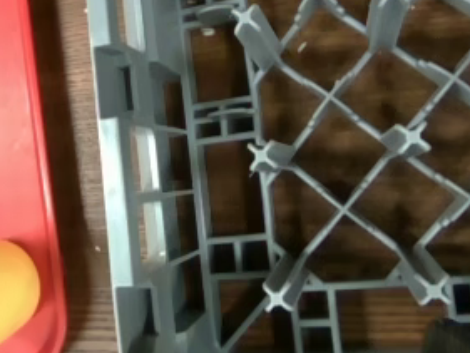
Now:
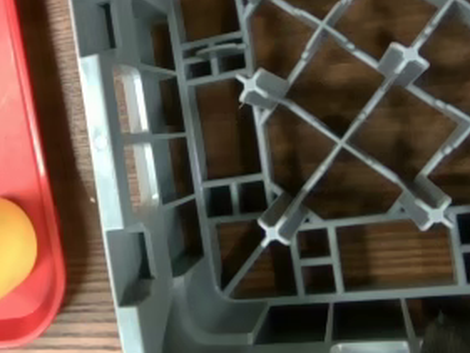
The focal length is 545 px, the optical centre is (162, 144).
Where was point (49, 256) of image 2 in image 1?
[51, 301]
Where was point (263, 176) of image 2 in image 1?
[266, 236]
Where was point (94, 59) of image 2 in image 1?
[113, 121]
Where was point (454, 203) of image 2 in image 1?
[450, 275]
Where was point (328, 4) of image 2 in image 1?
[335, 74]
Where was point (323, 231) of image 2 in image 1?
[323, 293]
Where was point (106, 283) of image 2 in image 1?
[107, 334]
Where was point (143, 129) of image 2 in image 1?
[153, 187]
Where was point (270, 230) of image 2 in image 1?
[274, 295]
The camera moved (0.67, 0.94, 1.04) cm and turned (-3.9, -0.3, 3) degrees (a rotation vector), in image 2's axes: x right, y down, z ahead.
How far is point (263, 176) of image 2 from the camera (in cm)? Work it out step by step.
Match in image 1: (266, 236)
Lens distortion: small
Corrected for the turn = (266, 236) rotated by (3.9, 0.3, -3) degrees = (272, 193)
Shift in y = 193 − 176 = 17 px
Pixels from centre = 193 − 144 = 49 px
Depth = (focal length × move down − pixels from centre × move ahead) / shift = (545 × 0.94 − 49 × 1.04) / 17 = (512.3 − 50.96) / 17 = 461.34 / 17 = 27.1 cm
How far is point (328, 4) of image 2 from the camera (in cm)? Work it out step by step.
Match in image 1: (335, 74)
Lens distortion: small
Corrected for the turn = (335, 74) rotated by (3.9, 0.3, -3) degrees = (335, 27)
Shift in y = 27 − 4 = 23 px
Pixels from centre = 27 − 144 = -117 px
Depth = (focal length × move down − pixels from centre × move ahead) / shift = (545 × 0.94 − (-117) × 1.04) / 23 = (512.3 − (-121.68)) / 23 = 633.98 / 23 = 27.6 cm
